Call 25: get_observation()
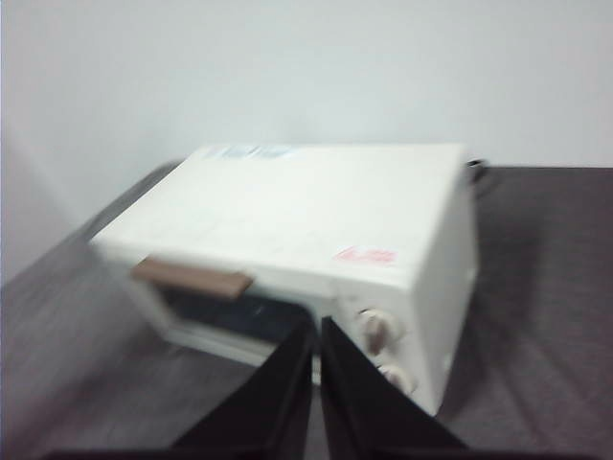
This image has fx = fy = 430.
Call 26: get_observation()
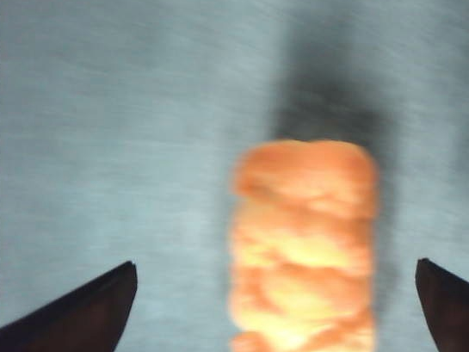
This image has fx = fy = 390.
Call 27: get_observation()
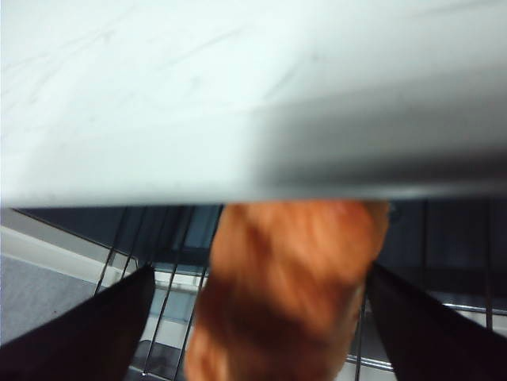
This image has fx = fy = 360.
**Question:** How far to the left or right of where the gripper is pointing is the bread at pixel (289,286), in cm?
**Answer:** right by 0.7

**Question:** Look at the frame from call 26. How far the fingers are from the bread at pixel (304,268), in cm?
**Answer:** 1.3

